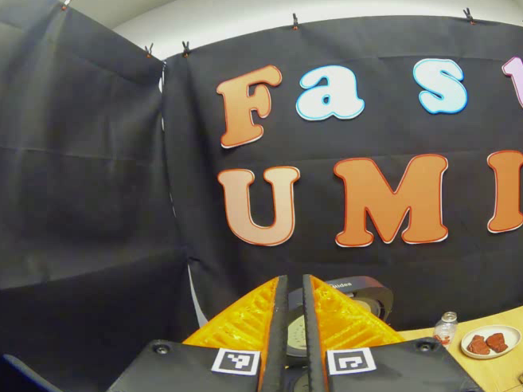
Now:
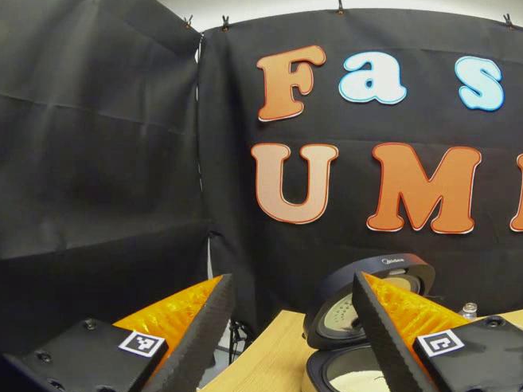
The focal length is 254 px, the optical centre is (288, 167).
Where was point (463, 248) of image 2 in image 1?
[439, 256]
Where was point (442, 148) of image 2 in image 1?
[406, 158]
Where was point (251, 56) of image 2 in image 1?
[211, 81]
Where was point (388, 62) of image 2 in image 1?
[344, 75]
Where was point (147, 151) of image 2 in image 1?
[117, 185]
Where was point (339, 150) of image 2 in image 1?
[300, 171]
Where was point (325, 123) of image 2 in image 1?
[286, 145]
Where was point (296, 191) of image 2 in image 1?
[264, 214]
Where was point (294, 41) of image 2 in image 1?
[251, 63]
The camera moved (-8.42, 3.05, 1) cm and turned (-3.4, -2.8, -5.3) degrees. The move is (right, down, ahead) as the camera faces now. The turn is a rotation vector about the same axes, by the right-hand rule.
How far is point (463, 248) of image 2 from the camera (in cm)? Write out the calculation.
Match in image 1: (439, 256)
Lens distortion: too large to triangulate
Depth ≈ 65.2 cm
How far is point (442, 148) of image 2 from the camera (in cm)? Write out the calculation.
Match in image 1: (406, 158)
Lens distortion: too large to triangulate
Depth ≈ 70.1 cm
